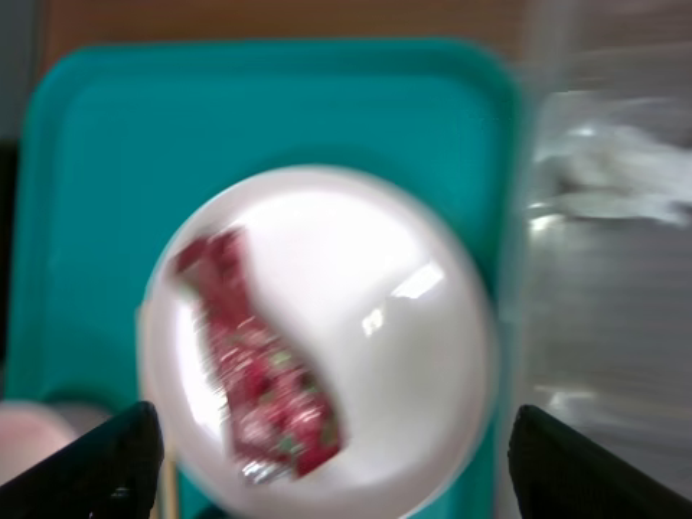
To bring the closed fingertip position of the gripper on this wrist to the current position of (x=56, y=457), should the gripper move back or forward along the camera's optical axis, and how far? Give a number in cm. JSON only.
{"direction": "back", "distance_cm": 2.7}

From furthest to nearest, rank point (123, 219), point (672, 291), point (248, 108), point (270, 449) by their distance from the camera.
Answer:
point (123, 219) > point (248, 108) > point (270, 449) > point (672, 291)

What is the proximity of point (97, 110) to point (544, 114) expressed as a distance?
26.8 cm

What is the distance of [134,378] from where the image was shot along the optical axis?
29.0 cm

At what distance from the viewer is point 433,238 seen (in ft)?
0.726

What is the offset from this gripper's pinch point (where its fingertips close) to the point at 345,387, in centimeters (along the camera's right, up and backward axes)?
(0.2, -3.3, -15.3)

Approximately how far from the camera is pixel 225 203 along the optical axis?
0.250 m

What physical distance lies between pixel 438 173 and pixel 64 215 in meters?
0.245

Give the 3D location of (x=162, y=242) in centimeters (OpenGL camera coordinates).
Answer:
(-11.3, 1.0, -28.5)

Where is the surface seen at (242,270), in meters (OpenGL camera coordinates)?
(-0.057, -0.006, -0.256)

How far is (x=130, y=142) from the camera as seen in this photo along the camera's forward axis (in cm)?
29.1

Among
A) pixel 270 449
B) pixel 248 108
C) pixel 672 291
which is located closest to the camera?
pixel 672 291

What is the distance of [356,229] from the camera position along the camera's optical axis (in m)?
0.240

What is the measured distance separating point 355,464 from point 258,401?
0.062 meters

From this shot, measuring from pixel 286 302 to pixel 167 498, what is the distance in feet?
0.472

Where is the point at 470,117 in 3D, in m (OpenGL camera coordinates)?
(0.062, 0.071, -0.234)

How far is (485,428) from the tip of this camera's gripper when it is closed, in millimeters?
151

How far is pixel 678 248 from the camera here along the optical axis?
0.210 meters

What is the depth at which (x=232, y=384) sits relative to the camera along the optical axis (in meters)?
0.242

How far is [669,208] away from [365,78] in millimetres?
158

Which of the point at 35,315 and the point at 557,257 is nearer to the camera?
the point at 557,257

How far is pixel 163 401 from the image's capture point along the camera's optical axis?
261 millimetres

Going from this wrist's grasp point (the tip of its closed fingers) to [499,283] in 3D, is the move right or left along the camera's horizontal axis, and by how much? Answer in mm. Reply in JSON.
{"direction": "right", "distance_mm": 77}

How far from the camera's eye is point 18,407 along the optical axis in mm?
257

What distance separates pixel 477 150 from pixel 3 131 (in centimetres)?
30.2

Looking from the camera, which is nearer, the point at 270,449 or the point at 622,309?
the point at 622,309
